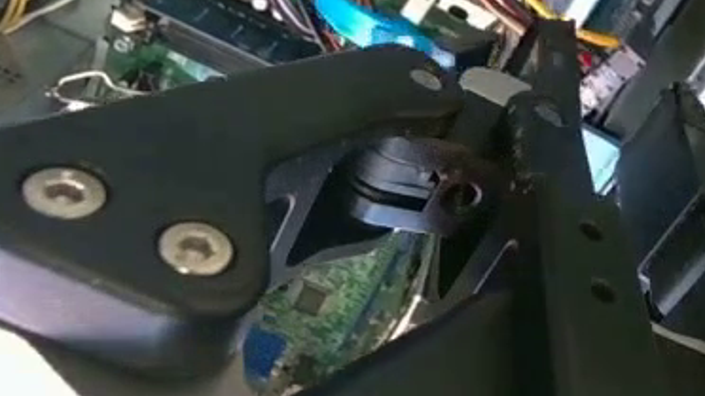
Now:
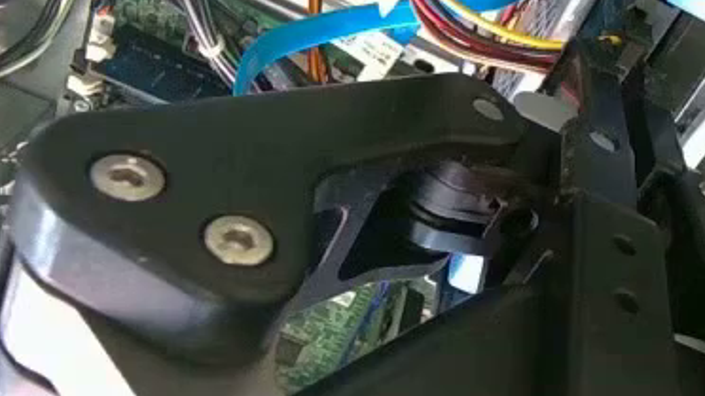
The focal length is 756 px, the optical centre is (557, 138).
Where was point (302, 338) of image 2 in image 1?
[326, 286]
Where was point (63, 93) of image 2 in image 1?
[104, 33]
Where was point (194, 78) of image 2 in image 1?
[235, 16]
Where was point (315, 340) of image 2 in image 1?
[339, 288]
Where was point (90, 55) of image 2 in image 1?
out of view
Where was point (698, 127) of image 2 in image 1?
out of view
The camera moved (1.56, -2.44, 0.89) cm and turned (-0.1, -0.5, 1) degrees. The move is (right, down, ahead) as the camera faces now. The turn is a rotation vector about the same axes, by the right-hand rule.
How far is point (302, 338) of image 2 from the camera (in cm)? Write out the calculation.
Same point in image 1: (326, 286)
Lens distortion: small
With the camera's turn undone = (326, 286) rotated by (0.1, 0.5, -1) degrees = (336, 288)
Shift in y = 288 − 338 = -50 px
Pixels from centre = 288 − 138 = 150 px
Depth = (focal length × move down − pixels from centre × move ahead) / shift = (756 × (-2.44) − 150 × 0.89) / (-50) = (-1844.64 − 133.5) / (-50) = -1978.14 / (-50) = 39.6 cm
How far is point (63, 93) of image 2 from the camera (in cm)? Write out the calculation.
Same point in image 1: (104, 33)
Lens distortion: small
With the camera's turn undone = (104, 33) rotated by (0.1, 0.5, -1) degrees = (111, 40)
Shift in y = 40 − 93 = -53 px
Pixels from centre = 40 − 138 = -98 px
Depth = (focal length × move down − pixels from centre × move ahead) / shift = (756 × (-2.44) − (-98) × 0.89) / (-53) = (-1844.64 − (-87.22)) / (-53) = -1757.42 / (-53) = 33.2 cm
